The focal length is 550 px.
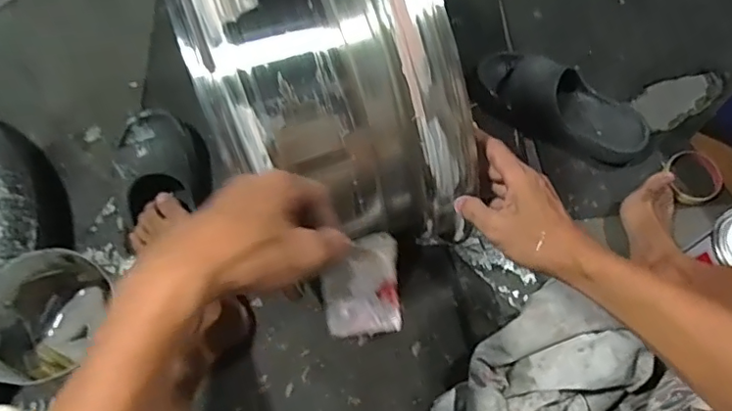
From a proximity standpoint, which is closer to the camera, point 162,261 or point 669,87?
point 162,261

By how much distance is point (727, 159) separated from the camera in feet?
2.504

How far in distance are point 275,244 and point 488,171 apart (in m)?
0.263

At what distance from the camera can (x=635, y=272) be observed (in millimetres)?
384

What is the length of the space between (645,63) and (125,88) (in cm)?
86.9

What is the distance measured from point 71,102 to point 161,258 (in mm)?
747

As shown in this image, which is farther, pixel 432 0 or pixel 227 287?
pixel 432 0

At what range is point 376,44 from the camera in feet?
1.527

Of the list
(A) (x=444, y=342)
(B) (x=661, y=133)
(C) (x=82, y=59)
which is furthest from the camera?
(C) (x=82, y=59)

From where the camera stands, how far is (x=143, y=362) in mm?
259

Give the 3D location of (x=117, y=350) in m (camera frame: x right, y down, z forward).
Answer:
(-0.112, 0.066, 0.261)

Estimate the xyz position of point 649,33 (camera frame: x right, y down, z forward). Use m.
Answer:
(0.504, -0.306, 0.948)

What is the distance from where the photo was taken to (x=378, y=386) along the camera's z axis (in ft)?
2.382

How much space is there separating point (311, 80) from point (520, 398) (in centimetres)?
44.7

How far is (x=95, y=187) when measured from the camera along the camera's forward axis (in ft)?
2.819

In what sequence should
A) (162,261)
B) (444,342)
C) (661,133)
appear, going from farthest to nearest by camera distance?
1. (661,133)
2. (444,342)
3. (162,261)

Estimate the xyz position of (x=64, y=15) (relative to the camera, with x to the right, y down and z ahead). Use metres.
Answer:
(-0.485, -0.308, 0.936)

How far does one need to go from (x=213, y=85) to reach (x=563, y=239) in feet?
0.969

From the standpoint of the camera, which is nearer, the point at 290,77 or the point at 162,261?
the point at 162,261

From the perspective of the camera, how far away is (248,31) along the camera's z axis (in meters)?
0.445

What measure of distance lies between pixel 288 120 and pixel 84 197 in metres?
0.533

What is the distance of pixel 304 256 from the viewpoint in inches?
12.73

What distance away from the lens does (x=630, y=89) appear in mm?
891
